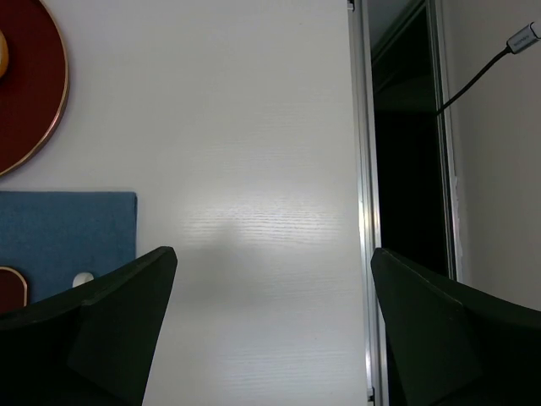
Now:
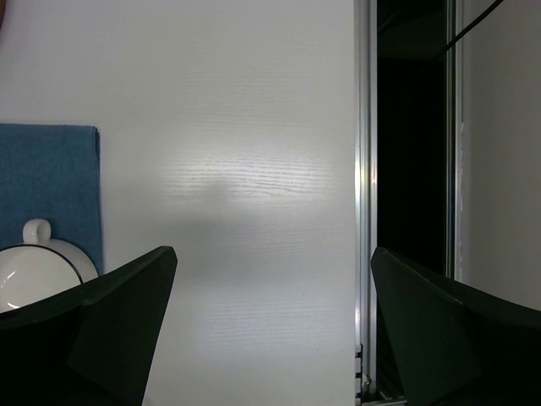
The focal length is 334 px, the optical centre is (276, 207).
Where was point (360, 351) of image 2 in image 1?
[372, 395]
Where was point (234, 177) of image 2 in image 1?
[252, 232]
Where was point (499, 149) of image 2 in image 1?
[490, 200]
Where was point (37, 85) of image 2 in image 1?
[89, 159]
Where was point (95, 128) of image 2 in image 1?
[134, 194]
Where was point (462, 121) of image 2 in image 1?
[456, 175]
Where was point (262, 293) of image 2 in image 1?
[278, 338]
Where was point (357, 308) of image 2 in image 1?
[367, 352]
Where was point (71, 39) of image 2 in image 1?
[117, 121]
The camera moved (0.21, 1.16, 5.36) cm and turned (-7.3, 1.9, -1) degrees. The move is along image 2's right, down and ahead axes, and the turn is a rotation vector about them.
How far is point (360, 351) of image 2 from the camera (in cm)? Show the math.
In image 1: (372, 395)
Lens distortion: small
With the camera's turn undone = (372, 395) rotated by (7.3, -1.9, 1) degrees = (352, 343)
Disparity in x = 352 − 360 = -8 px, too small to triangulate
Depth ≈ 45.7 cm
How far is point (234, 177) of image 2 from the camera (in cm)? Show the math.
In image 1: (252, 232)
Lens distortion: small
With the camera's turn undone = (252, 232) rotated by (7.3, -1.9, 1) degrees = (241, 189)
Disparity in y = 189 − 177 = 12 px
Pixels from centre = 189 − 207 = -18 px
Depth = (focal length × move down − pixels from centre × move ahead) ÷ disparity = (334 × 1.16 − (-18) × 5.36) ÷ 12 = (387.44 − (-96.48)) ÷ 12 = 483.92 ÷ 12 = 40.3 cm
